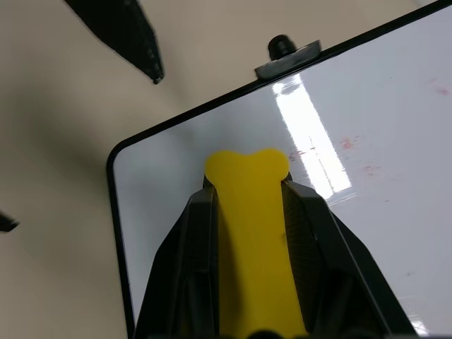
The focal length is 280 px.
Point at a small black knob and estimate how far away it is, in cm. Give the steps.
Position in the image: (281, 46)
Edge pixels: (269, 51), (292, 41)
Span in the image = √((292 − 269)² + (51 − 41)²) = 25 px
Actual span ≈ 1.1 cm
Depth = focal length × actual span ÷ span in the image = 280 × 1.1 ÷ 25 = 12.3 cm
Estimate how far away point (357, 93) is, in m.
0.119
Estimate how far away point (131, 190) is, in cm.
13.4
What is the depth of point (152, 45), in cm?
9.7
